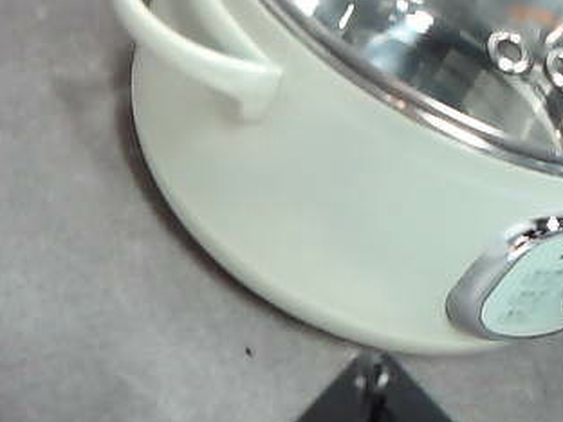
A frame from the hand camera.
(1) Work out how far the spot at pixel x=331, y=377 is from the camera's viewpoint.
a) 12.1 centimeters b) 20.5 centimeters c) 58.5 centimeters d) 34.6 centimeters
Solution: d
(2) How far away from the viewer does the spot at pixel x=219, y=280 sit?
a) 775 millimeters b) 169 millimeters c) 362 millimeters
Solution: c
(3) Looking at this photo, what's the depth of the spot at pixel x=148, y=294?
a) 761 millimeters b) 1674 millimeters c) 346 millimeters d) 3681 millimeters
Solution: c
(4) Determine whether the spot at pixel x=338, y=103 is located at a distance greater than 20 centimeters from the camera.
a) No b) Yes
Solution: b
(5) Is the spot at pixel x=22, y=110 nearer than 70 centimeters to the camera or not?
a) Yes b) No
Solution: a
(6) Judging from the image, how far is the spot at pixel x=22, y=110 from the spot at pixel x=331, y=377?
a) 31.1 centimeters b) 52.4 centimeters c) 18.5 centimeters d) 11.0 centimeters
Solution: c
